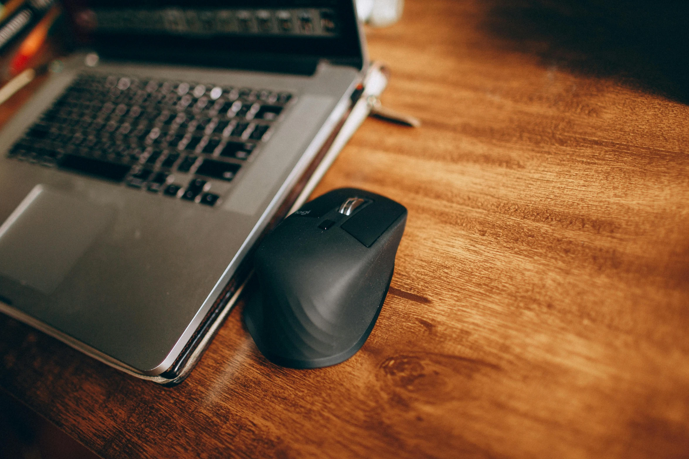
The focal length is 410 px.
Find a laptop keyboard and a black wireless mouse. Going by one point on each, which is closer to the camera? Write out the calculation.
Laptop keyboard: at (153, 132), depth ≈ 35.7 cm
Black wireless mouse: at (324, 277), depth ≈ 21.2 cm
Compare the depths: 21.2 < 35.7
Answer: black wireless mouse
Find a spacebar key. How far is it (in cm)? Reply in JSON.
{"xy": [95, 167], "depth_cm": 35.4}
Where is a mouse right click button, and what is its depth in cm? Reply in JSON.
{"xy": [373, 221], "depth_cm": 23.4}
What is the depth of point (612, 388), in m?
0.189
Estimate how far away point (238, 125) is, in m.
0.321
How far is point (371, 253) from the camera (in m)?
0.221
